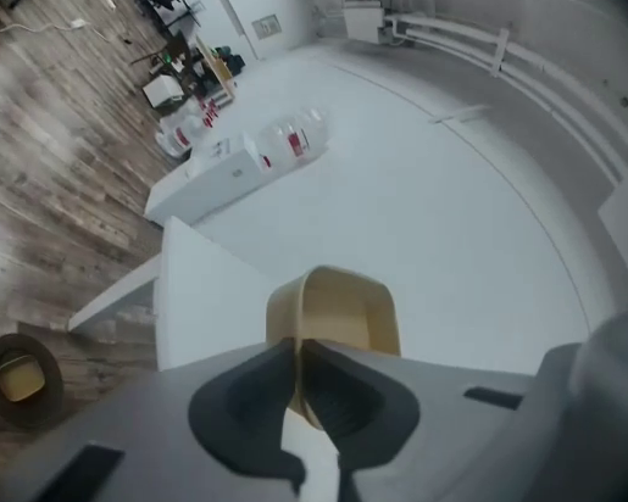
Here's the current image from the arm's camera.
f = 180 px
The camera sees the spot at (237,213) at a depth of 111 cm.
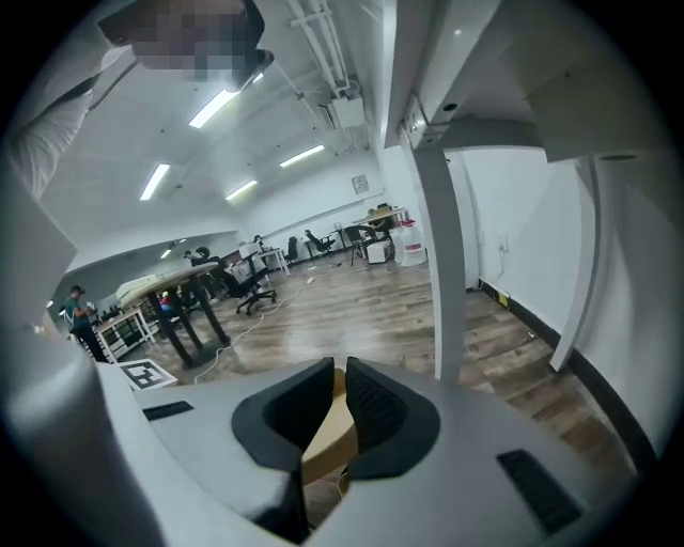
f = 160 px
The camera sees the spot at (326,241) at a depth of 505 cm.
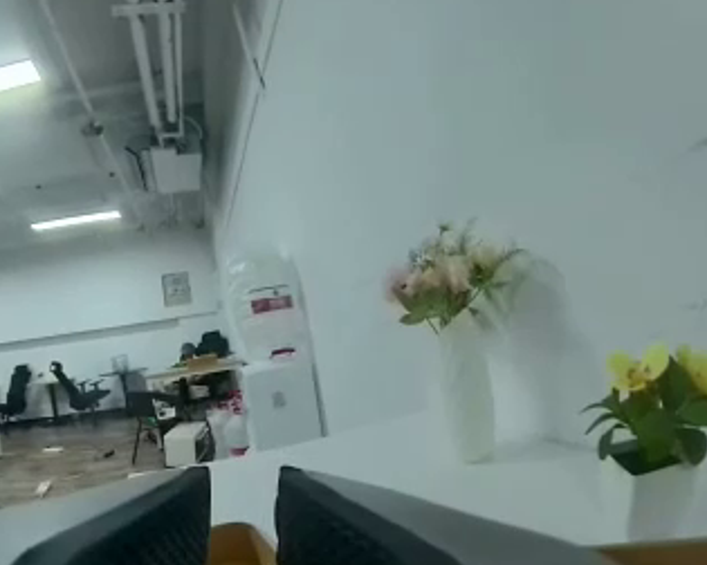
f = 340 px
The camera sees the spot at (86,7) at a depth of 167 cm.
